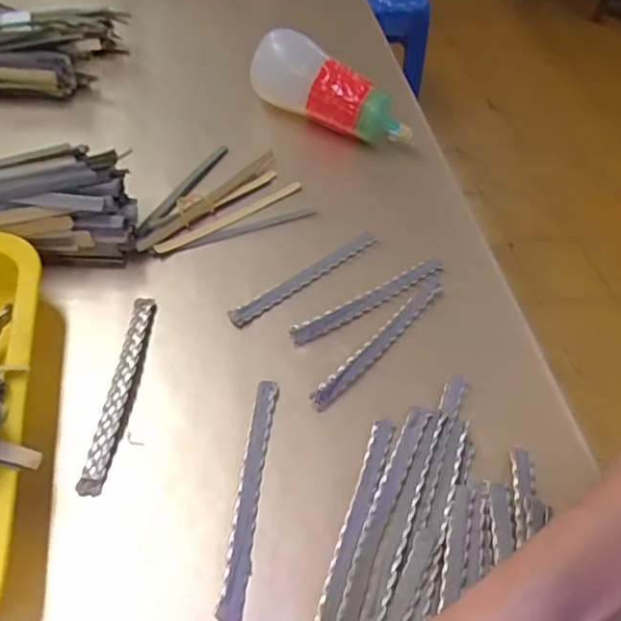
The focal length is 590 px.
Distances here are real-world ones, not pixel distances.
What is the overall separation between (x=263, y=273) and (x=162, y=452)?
0.506ft

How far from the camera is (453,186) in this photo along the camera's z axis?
0.543 metres

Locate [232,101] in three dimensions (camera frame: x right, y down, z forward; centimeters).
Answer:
(-7.4, -19.9, 56.4)

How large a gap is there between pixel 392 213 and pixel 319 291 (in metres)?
0.128

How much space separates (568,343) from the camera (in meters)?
1.329

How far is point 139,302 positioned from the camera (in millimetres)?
416

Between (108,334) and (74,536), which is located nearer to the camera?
(74,536)

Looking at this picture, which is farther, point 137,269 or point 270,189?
point 270,189

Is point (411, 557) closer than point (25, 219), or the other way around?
point (411, 557)

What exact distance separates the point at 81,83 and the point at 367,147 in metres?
0.279

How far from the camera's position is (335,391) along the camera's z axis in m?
0.386

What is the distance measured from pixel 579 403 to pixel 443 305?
1.039 meters

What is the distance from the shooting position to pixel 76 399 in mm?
368

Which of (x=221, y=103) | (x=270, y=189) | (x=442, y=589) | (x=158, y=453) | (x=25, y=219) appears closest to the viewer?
(x=442, y=589)

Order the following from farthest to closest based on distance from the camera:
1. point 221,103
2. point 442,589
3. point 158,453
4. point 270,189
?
point 221,103
point 270,189
point 158,453
point 442,589

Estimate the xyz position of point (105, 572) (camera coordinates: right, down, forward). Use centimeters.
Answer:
(-10.9, 13.9, 31.6)

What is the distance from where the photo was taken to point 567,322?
1328 mm

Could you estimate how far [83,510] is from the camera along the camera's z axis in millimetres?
333

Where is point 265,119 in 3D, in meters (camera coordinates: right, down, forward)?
(-0.042, -0.178, 0.551)

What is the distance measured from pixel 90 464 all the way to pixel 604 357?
1.290 m

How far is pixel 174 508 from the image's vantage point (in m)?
0.337

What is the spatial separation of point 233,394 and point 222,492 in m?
0.065

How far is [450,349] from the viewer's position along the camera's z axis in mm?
430
